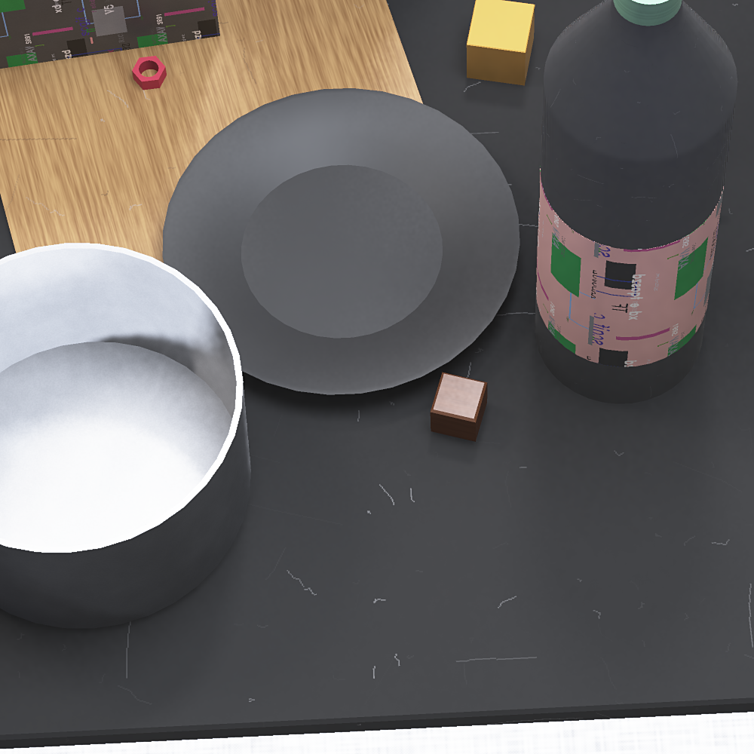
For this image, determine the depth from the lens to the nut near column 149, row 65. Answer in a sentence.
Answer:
By my estimate, the nut near column 149, row 65 is 162 cm from the camera.
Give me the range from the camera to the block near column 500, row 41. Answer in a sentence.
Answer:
The distance from the camera to the block near column 500, row 41 is 159 cm.
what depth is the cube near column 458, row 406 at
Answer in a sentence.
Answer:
The cube near column 458, row 406 lies at roughly 149 cm from the camera.
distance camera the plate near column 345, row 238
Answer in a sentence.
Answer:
From the lens, the plate near column 345, row 238 is about 156 cm away.
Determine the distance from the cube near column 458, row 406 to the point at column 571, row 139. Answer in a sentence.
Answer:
Measured in 3D, the distance from the cube near column 458, row 406 to the point at column 571, row 139 is 21 cm.
